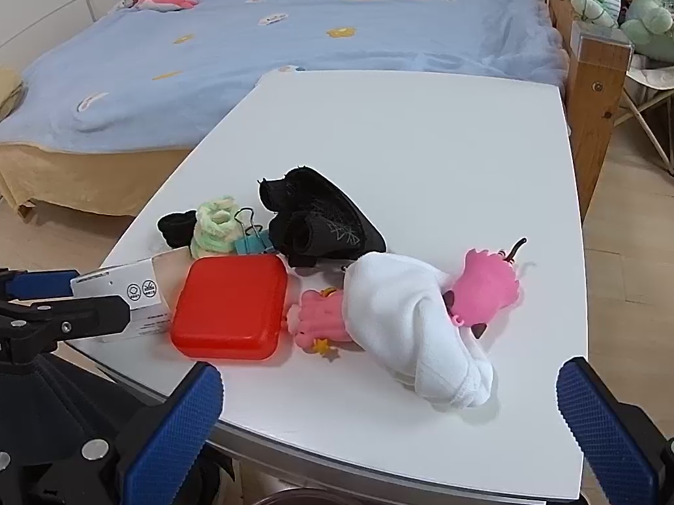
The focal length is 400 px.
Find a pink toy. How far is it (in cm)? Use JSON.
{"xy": [486, 287], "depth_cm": 20.3}
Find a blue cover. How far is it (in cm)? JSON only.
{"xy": [145, 78], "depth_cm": 69.3}
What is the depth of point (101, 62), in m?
0.911
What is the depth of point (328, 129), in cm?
34.8
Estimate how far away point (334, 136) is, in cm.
34.0
